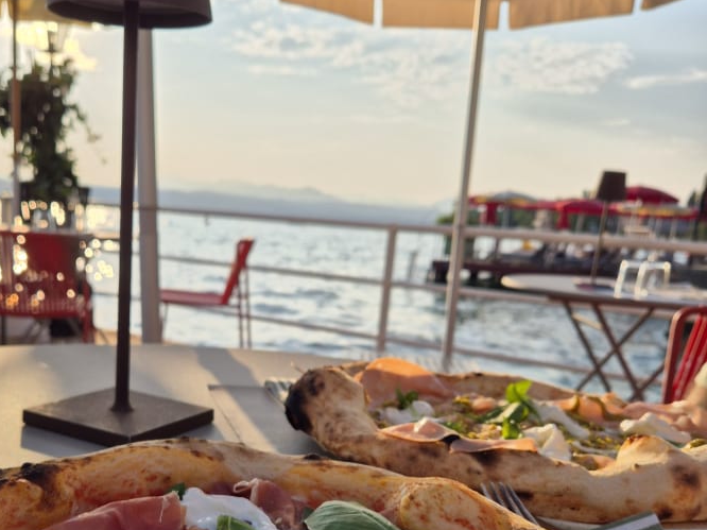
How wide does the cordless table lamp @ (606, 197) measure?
0.3 ft.
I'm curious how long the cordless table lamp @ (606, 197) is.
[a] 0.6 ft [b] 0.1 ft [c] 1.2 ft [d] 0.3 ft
c
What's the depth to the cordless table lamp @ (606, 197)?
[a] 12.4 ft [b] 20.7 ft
a
